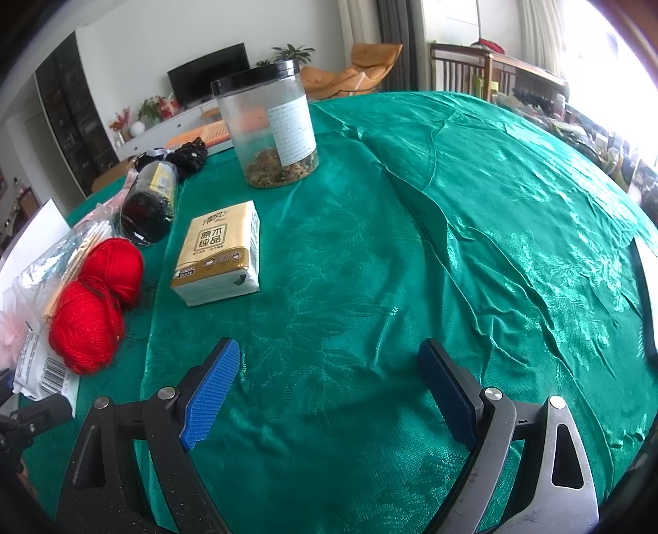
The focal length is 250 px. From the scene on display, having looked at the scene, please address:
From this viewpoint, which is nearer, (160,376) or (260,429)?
(260,429)

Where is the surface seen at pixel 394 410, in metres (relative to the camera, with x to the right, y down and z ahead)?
(0.030, 0.061, 0.097)

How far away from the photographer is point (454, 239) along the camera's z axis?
0.504ft

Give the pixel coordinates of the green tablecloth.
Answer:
[473, 226]

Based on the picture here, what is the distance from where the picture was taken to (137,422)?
2.11 inches

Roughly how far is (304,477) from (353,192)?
20.1 centimetres

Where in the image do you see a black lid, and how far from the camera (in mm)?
(256, 77), 153 mm

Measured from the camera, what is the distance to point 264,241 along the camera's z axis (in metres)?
0.181

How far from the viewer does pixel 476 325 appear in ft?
0.374

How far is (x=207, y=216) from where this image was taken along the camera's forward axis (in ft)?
0.570

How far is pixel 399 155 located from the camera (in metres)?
0.236

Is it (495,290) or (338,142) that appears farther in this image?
(338,142)

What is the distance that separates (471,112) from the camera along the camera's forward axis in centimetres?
35.5

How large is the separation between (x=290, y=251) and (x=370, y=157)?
0.145 meters

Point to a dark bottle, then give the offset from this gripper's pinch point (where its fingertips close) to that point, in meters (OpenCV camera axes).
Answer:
[150, 201], offset (-0.160, -0.100, 0.056)

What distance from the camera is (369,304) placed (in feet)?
0.440

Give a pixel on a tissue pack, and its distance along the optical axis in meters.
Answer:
(220, 255), 0.143 meters

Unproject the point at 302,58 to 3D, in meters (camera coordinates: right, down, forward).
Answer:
(-0.244, -2.232, 1.955)

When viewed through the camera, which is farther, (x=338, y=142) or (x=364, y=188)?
(x=338, y=142)

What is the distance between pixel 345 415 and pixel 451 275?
96mm

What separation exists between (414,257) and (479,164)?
0.560 feet
